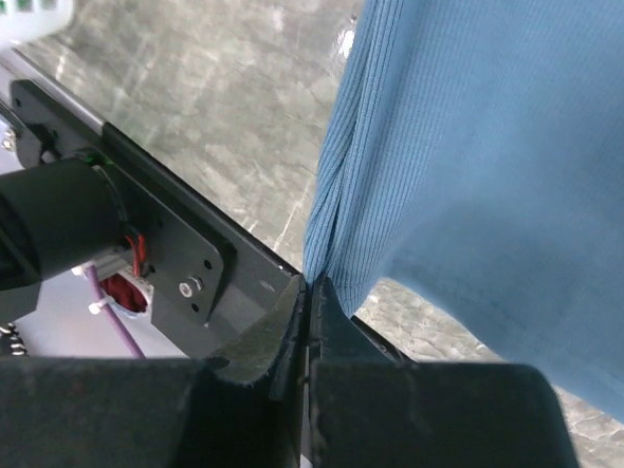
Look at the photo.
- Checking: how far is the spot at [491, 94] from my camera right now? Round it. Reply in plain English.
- Seen from the camera, the spot at [491, 94] lies at a depth of 13 centimetres.
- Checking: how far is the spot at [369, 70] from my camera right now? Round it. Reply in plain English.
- Seen from the camera, the spot at [369, 70] lies at a depth of 13 centimetres.
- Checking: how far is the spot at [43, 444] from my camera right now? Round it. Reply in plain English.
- Seen from the camera, the spot at [43, 444] lies at a depth of 3 centimetres.
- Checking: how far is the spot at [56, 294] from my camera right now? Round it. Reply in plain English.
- Seen from the camera, the spot at [56, 294] lies at a depth of 40 centimetres.
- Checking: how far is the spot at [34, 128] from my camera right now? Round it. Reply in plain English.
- Seen from the camera, the spot at [34, 128] lies at a depth of 28 centimetres.
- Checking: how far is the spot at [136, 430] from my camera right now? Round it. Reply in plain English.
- Seen from the camera, the spot at [136, 430] lies at a depth of 3 centimetres.
